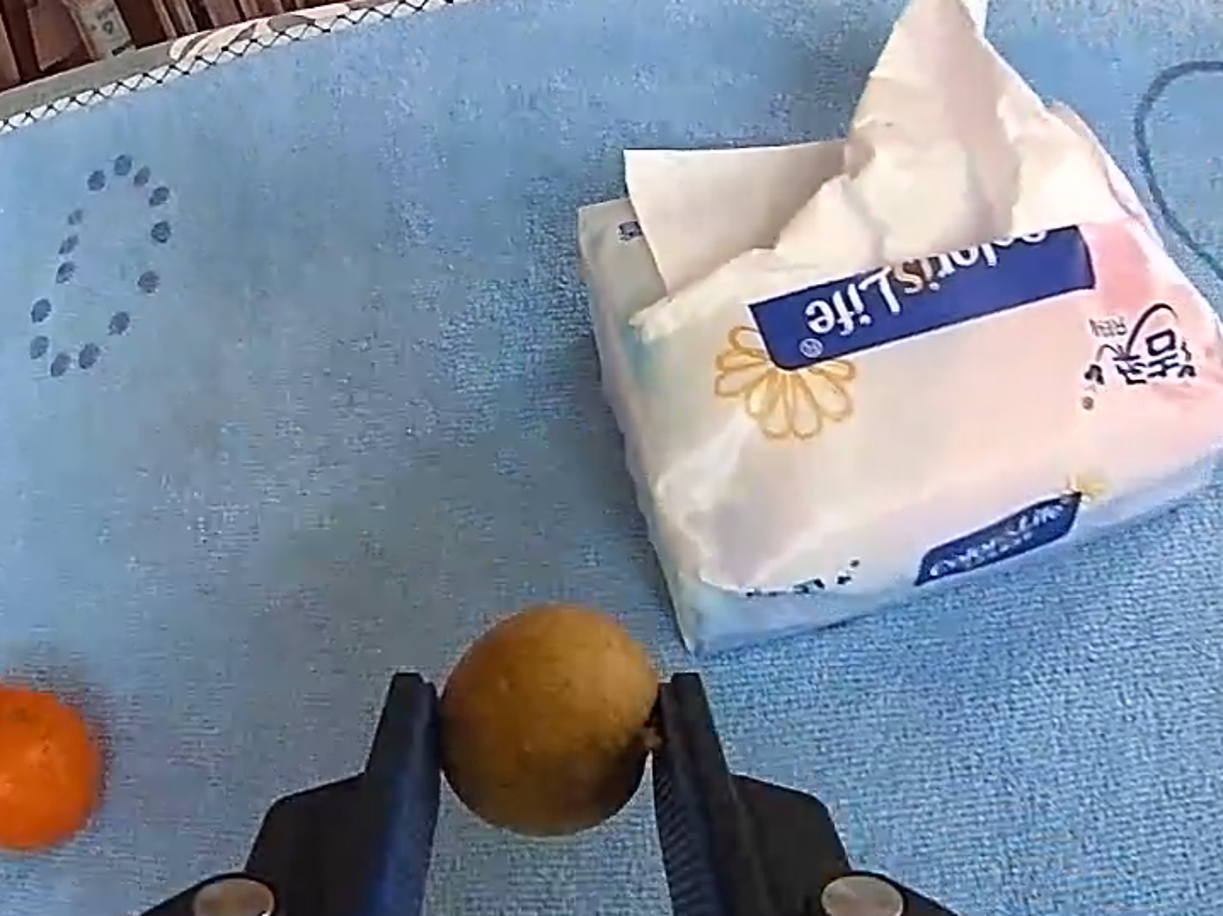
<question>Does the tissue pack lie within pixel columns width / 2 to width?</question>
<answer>yes</answer>
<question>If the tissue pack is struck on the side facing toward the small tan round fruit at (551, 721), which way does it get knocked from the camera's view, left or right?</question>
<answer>right</answer>
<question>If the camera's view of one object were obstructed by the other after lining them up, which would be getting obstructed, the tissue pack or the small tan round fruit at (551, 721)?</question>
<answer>the tissue pack</answer>
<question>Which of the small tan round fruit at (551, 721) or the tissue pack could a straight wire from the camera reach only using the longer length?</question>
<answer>the tissue pack</answer>
